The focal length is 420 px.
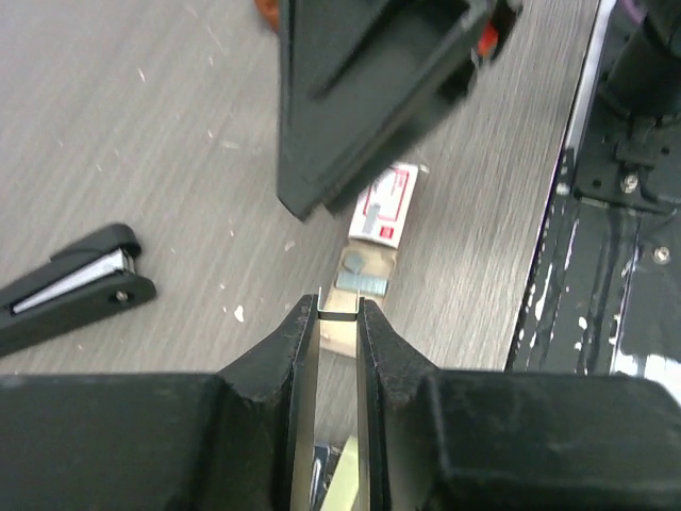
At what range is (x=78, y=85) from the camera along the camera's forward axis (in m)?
0.421

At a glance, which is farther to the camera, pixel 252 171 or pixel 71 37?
pixel 71 37

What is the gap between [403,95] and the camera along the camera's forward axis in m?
0.125

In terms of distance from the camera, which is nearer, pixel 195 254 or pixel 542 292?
pixel 542 292

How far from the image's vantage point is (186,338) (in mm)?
316

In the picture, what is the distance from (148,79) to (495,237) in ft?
1.181

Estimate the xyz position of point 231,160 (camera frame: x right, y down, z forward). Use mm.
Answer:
(-95, -85, 364)

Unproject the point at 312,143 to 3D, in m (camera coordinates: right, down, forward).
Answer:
(-0.009, -0.037, 0.134)

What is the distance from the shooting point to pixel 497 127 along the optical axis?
34.0 centimetres

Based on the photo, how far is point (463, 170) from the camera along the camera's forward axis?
1.086ft

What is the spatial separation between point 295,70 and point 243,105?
0.276 meters

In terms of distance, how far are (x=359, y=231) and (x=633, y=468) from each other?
0.285m

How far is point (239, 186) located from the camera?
0.354m

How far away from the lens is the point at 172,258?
0.340 m

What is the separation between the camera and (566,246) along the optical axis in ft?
0.982

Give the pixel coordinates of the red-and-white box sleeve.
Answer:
[385, 205]

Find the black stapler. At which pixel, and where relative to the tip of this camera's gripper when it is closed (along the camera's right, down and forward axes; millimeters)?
(75, 281), offset (-202, 2, 168)

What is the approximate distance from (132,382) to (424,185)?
31.5 centimetres

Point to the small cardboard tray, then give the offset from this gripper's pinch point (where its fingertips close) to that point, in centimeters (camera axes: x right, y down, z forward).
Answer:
(367, 275), offset (2.2, -0.4, 15.6)

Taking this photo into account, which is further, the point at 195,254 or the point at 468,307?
the point at 195,254
